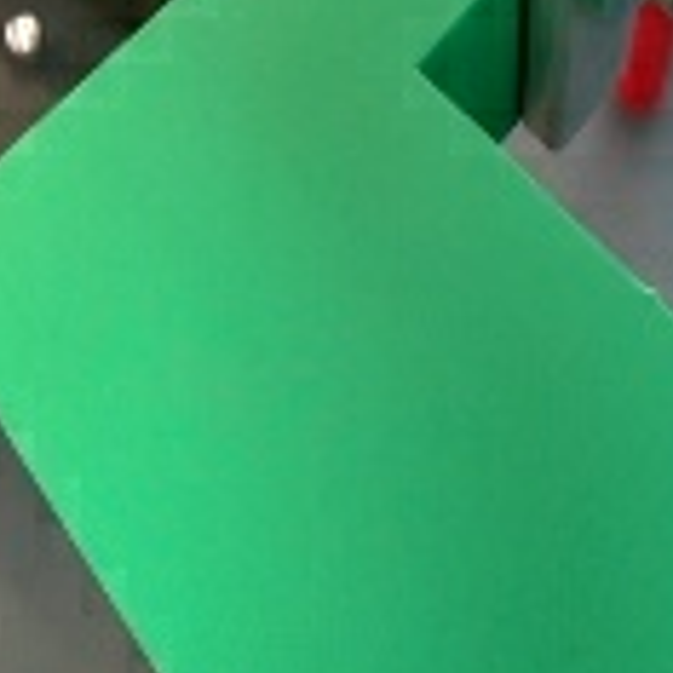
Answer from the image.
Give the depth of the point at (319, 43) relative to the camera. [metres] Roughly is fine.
The depth is 0.12 metres.
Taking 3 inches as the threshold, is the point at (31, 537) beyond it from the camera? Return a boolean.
True
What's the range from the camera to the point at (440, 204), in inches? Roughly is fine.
The camera is 4 inches from the point at (440, 204).
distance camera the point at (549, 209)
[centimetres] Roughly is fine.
It's 11 centimetres away.
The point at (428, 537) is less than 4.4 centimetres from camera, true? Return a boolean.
False
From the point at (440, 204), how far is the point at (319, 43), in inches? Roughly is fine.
1 inch
